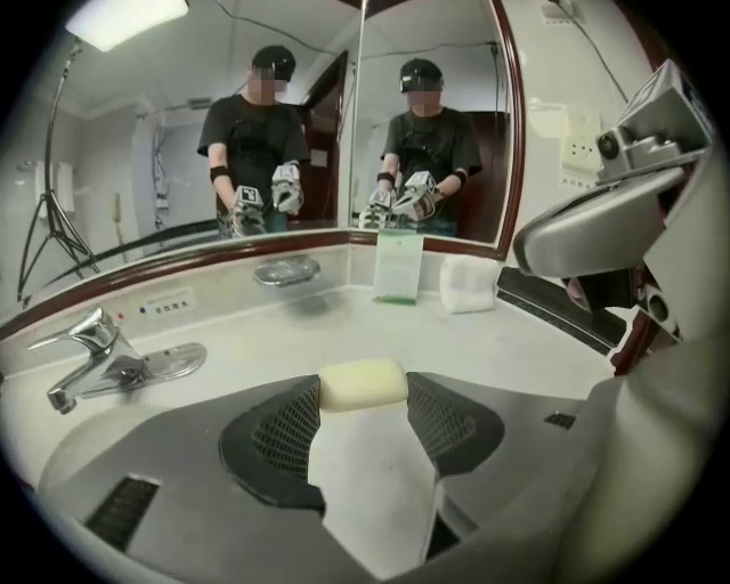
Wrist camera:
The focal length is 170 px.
(1) What is the depth value of the point at (237, 286)? I need it in millimetres.
Solution: 267 mm.
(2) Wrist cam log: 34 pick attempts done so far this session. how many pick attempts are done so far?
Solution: 34 pick attempts are done so far.
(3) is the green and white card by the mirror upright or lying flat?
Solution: upright
(4) How far away from the viewer does the point at (234, 325) sit? I need it in millimetres.
Solution: 257 mm.
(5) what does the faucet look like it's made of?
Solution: shiny chromed metal
(6) The point at (370, 300) vs the soap dish at (285, 270), which is nearer the lens?
Solution: The soap dish at (285, 270).
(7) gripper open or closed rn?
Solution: It's partly open, with its jaws closed on a pale yellow bar.
